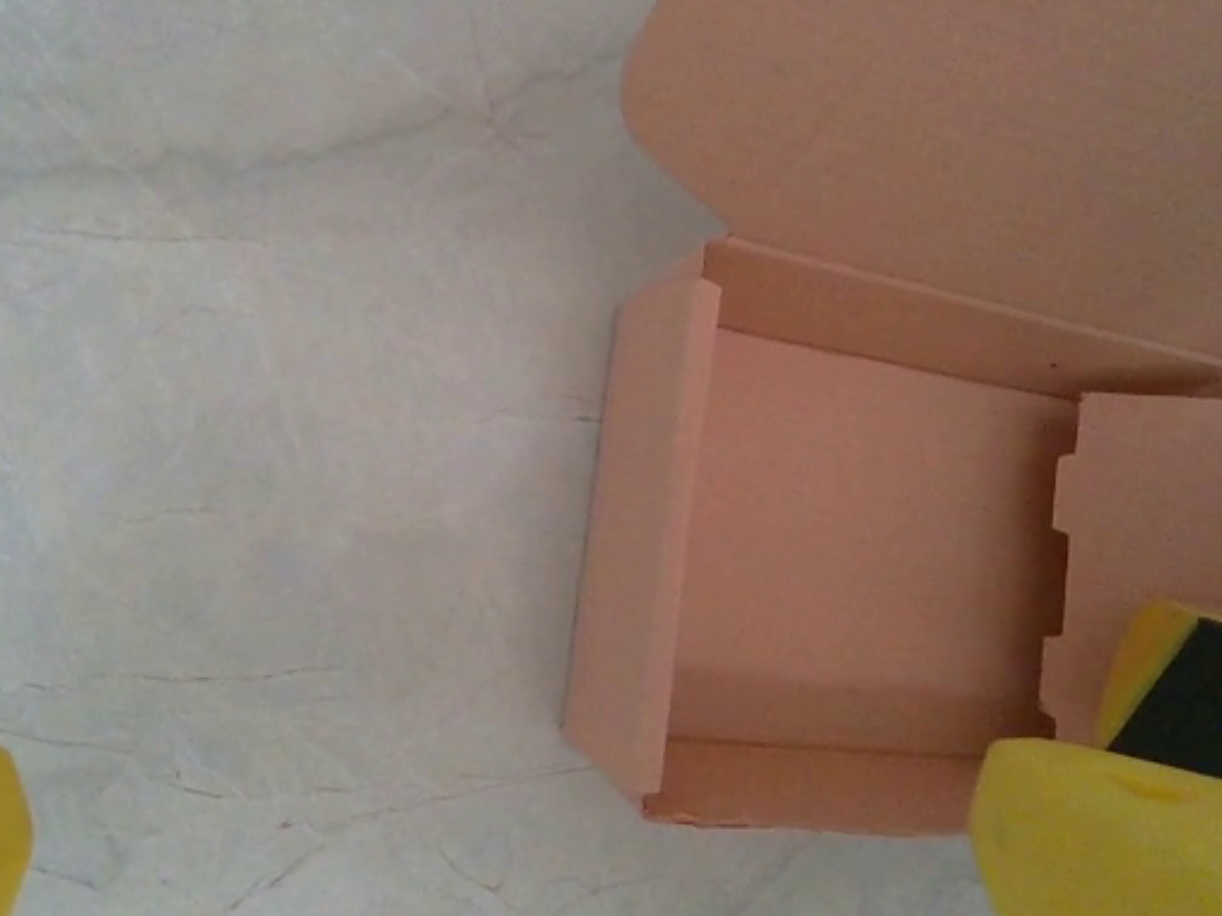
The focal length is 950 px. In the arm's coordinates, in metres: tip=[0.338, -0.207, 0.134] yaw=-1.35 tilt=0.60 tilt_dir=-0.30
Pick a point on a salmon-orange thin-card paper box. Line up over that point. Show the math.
Salmon-orange thin-card paper box: at (868, 555)
Going straight down, the gripper lands at: (321, 636)
Offset right in the image ≈ 0.136 m
Offset up in the image ≈ 0.013 m
Image right, in the arm's axes = (cos(yaw), sin(yaw)) = (cos(-1.35), sin(-1.35)) = (0.219, -0.976)
Image up, in the arm's axes = (-sin(yaw), cos(yaw)) = (0.976, 0.219)
Move = offset right · image right + offset up · image up = 0.136 · (0.219, -0.976) + 0.013 · (0.976, 0.219) = (0.042, -0.130) m
New position = tip + move = (0.338, -0.207) + (0.042, -0.130) = (0.380, -0.337) m
Length of the move = √(0.042² + (-0.130)²) = 0.137 m
Lined up to begin with (within 0.02 m)? 0.137 ≥ 0.02, so no
